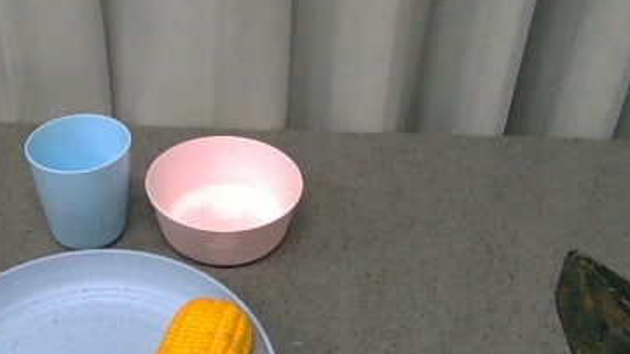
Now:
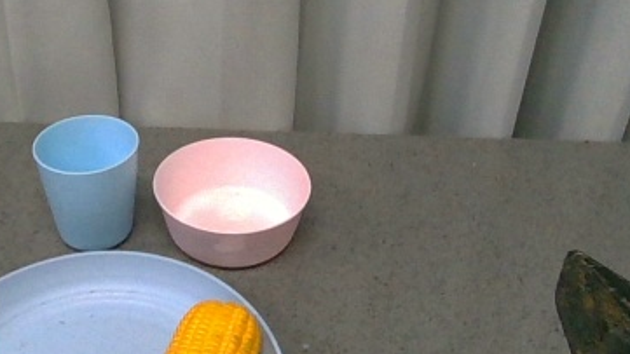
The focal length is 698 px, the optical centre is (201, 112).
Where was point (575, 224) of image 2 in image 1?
[565, 220]
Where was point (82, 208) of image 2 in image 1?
[75, 207]
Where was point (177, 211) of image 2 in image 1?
[169, 210]
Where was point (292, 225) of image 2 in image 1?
[284, 223]
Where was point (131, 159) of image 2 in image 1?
[124, 158]
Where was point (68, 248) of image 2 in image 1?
[61, 247]
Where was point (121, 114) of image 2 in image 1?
[113, 113]
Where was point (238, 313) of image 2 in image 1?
[229, 310]
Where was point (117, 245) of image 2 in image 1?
[110, 243]
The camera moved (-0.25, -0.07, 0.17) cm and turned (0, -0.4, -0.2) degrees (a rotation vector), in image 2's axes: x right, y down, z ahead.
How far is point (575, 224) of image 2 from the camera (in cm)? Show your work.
In image 1: (565, 220)
Lens distortion: small
Corrected for the turn = (565, 220) rotated by (0, 0.4, 0.2) degrees = (571, 222)
Shift in x = 571 − 575 = -4 px, too small to triangulate
Estimated depth ≈ 55.6 cm
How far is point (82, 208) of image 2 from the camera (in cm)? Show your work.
In image 1: (75, 207)
Lens distortion: small
Corrected for the turn = (75, 207) rotated by (0, 0.4, 0.2) degrees = (80, 206)
Shift in x = 80 − 82 = -2 px, too small to triangulate
Estimated depth ≈ 50.2 cm
